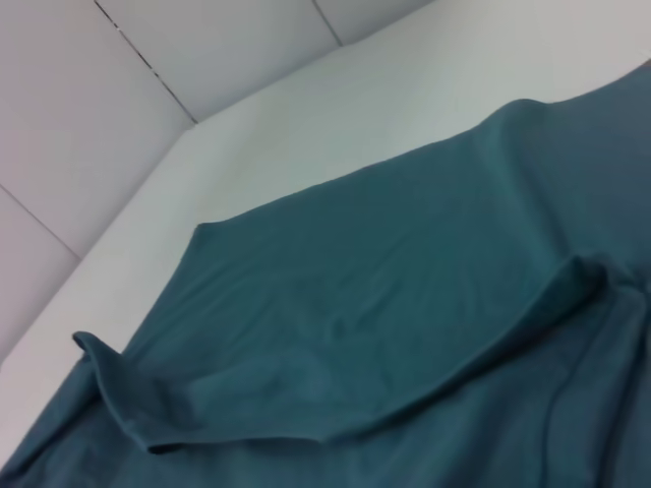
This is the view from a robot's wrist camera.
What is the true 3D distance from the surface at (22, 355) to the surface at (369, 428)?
62.9 cm
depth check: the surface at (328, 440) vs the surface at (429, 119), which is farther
the surface at (429, 119)
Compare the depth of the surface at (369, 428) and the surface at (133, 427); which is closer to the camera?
the surface at (369, 428)
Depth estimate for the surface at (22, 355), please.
82.1 cm
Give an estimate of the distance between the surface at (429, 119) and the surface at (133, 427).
39.8 cm
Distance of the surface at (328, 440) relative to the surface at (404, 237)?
18.1 cm
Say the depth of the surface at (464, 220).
46.2 cm
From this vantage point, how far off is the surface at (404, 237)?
49.1 cm
